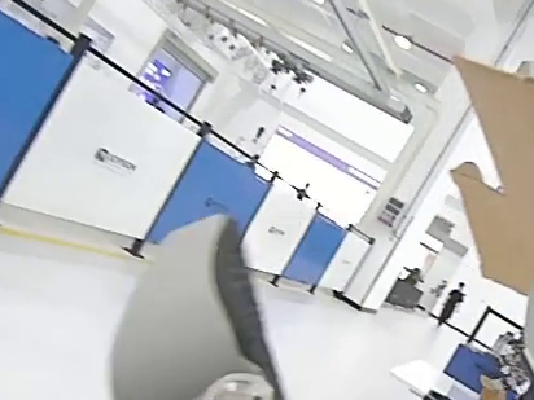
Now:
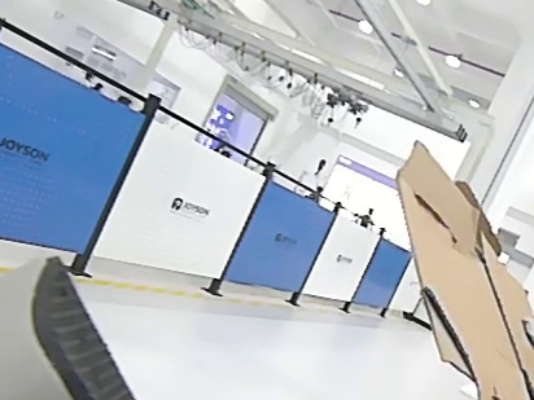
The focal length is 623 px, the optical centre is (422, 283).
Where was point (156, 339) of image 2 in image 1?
[67, 298]
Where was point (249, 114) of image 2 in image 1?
[187, 72]
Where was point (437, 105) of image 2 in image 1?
[384, 84]
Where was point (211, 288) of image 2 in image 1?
[133, 248]
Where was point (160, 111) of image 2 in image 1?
[91, 54]
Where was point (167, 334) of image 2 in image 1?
[80, 294]
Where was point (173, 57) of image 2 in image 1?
[108, 3]
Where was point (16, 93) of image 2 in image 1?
out of view
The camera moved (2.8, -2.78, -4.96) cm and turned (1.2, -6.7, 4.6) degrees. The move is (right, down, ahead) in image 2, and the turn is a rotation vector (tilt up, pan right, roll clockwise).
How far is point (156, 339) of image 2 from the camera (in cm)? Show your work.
Match in image 1: (67, 298)
Lens distortion: too large to triangulate
Estimated depth ≈ 323.5 cm
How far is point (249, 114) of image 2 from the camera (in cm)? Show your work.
Match in image 1: (187, 72)
Lens distortion: small
With the camera's turn undone = (187, 72) rotated by (-1.2, 6.7, -4.6) degrees = (253, 110)
Parallax in x = 253 − 249 = 4 px, too small to triangulate
Estimated depth ≈ 618.3 cm
